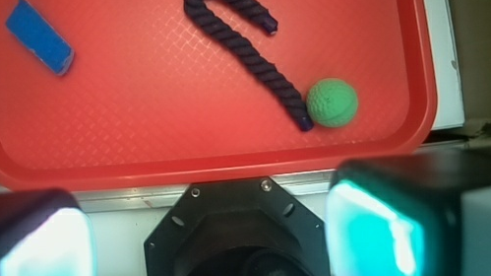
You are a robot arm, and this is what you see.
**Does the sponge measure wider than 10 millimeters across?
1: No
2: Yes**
2

